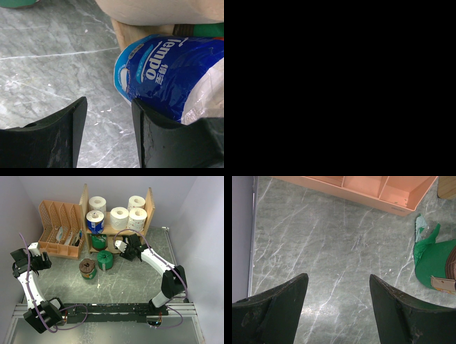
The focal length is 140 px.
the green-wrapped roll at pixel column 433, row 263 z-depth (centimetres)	28.6
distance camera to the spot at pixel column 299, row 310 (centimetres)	12.3
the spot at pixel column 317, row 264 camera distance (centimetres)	31.1
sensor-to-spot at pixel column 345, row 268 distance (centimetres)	31.8
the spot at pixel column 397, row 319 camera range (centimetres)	7.9
